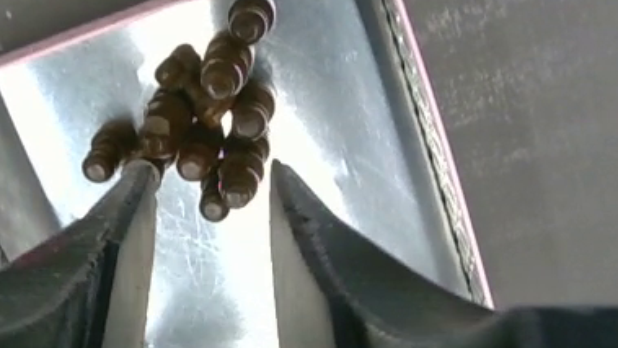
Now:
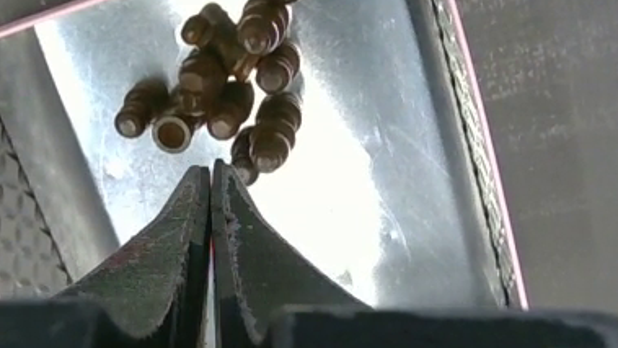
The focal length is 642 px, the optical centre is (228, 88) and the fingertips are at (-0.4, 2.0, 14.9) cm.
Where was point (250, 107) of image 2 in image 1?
[219, 146]
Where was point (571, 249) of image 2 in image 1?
[539, 268]
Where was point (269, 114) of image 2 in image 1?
[236, 147]
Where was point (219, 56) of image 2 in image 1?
[188, 99]
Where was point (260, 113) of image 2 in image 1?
[227, 147]
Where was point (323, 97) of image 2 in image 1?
[289, 130]
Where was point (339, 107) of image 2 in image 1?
[305, 139]
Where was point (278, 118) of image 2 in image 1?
[245, 151]
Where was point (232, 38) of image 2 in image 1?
[199, 82]
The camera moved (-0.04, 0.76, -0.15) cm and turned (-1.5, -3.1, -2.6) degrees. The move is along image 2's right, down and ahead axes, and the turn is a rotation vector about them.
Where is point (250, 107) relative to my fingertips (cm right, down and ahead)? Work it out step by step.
Same point in image 1: (219, 146)
Lens distortion: small
Corrected for the turn = (219, 146) rotated by (1.5, 3.1, 2.6) degrees = (251, 129)
Disparity in y = 129 - 107 = 22 px
Pixels from centre = 129 - 88 = 41 px
Depth = (focal length * move down - pixels from centre * move ahead) / disparity = (642 * 0.76 - 41 * (-0.15)) / 22 = (487.92 - (-6.15)) / 22 = 494.07 / 22 = 22.5 cm
Right of the camera = (x - centre x) * depth / focal length = (250 - 228) * 22.5 / 642 = 0.8 cm
Down from the camera = (y - centre y) * depth / focal length = (107 - 88) * 22.5 / 642 = 0.7 cm
From the fingertips = (right, down, depth) - fingertips = (0.8, 0.7, 22.5) - (-0.4, 2.0, 14.9) = (1.2, -1.3, 7.6) cm
Would closing now pinch that exact spot? no
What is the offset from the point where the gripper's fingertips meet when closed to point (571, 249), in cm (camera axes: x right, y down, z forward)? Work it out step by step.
Same point in image 1: (539, 268)
Lens distortion: small
Corrected for the turn = (539, 268) rotated by (1.5, 3.1, 2.6) degrees = (572, 270)
Disparity in y = 270 - 249 = 21 px
Pixels from centre = 270 - 88 = 182 px
Depth = (focal length * move down - pixels from centre * move ahead) / disparity = (642 * 0.76 - 182 * (-0.15)) / 21 = (487.92 - (-27.3)) / 21 = 515.22 / 21 = 24.5 cm
Right of the camera ~ 13.3 cm
Down from the camera ~ 6.2 cm
From the fingertips = (right, down, depth) - fingertips = (13.3, 6.2, 24.5) - (-0.4, 2.0, 14.9) = (13.7, 4.2, 9.6) cm
Would closing now pinch that exact spot? no
